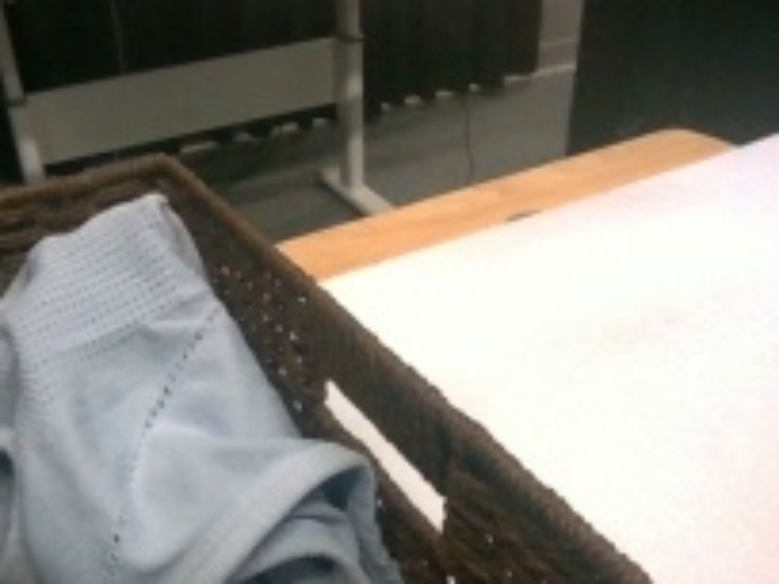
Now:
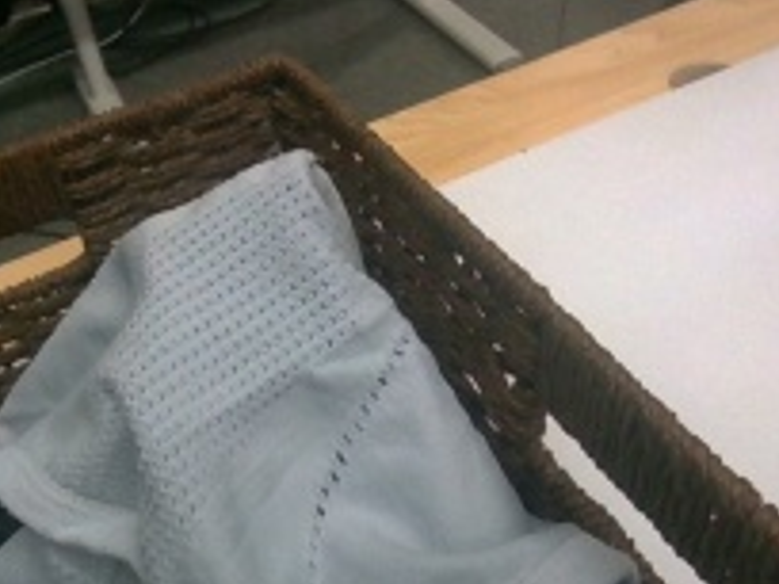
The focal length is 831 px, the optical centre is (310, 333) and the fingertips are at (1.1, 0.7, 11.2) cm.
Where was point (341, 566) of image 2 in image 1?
[156, 452]
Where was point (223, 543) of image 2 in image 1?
[71, 421]
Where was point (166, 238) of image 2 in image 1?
[56, 243]
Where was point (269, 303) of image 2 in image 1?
[122, 281]
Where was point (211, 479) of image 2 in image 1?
[68, 384]
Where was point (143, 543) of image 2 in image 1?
[15, 427]
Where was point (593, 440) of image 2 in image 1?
[352, 388]
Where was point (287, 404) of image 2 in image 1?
[129, 348]
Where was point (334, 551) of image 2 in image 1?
[152, 444]
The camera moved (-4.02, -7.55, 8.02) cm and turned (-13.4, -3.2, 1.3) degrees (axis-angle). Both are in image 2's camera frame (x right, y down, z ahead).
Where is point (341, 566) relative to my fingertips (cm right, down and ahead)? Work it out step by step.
In image 1: (156, 452)
Lens distortion: small
With the camera's turn undone = (156, 452) rotated by (13.4, 3.2, -1.3) degrees = (205, 259)
Shift in y = 259 - 566 = -307 px
Pixels from centre = 259 - 333 = -74 px
Depth = (focal length * move down - pixels from centre * move ahead) / shift = (831 * (-7.55) - (-74) * 8.02) / (-307) = (-6274.05 - (-593.48)) / (-307) = -5680.57 / (-307) = 18.5 cm
Right of the camera = (x - centre x) * depth / focal length = (341 - 310) * 18.5 / 831 = 0.7 cm
Down from the camera = (y - centre y) * depth / focal length = (566 - 333) * 18.5 / 831 = 5.2 cm
From the fingertips = (right, down, depth) - fingertips = (0.7, 5.2, 18.5) - (1.1, 0.7, 11.2) = (-0.4, 4.5, 7.3) cm
Between the fingers? no
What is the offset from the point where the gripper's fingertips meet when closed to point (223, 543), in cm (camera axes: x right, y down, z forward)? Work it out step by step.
In image 1: (71, 421)
Lens distortion: small
With the camera's turn undone = (71, 421) rotated by (13.4, 3.2, -1.3) degrees = (120, 231)
Shift in y = 231 - 543 = -312 px
Pixels from centre = 231 - 333 = -102 px
Depth = (focal length * move down - pixels from centre * move ahead) / shift = (831 * (-7.55) - (-102) * 8.02) / (-312) = (-6274.05 - (-818.04)) / (-312) = -5456.01 / (-312) = 17.5 cm
Right of the camera = (x - centre x) * depth / focal length = (223 - 310) * 17.5 / 831 = -1.8 cm
Down from the camera = (y - centre y) * depth / focal length = (543 - 333) * 17.5 / 831 = 4.4 cm
From the fingertips = (right, down, depth) - fingertips = (-1.8, 4.4, 17.5) - (1.1, 0.7, 11.2) = (-2.9, 3.7, 6.3) cm
Between the fingers? no
